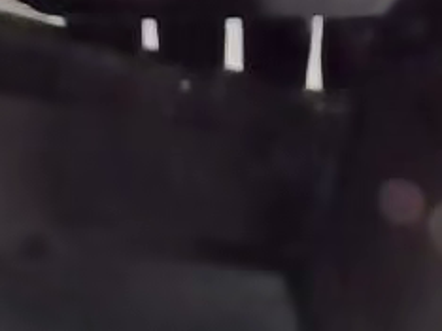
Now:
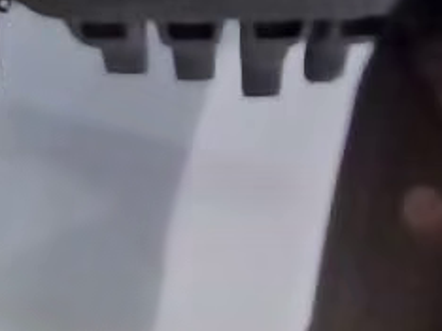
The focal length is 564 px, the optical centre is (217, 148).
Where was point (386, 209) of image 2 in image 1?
on the gripper
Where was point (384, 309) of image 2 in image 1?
on the gripper
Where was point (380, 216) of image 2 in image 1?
on the gripper
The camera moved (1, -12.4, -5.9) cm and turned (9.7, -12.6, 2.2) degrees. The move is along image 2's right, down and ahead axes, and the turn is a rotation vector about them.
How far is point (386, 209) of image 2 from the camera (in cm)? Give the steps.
Match in image 1: it moves with the camera, so can't triangulate
Estimated depth ≈ 5.3 cm
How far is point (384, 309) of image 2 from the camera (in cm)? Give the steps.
Match in image 1: it moves with the camera, so can't triangulate
Estimated depth ≈ 5.4 cm
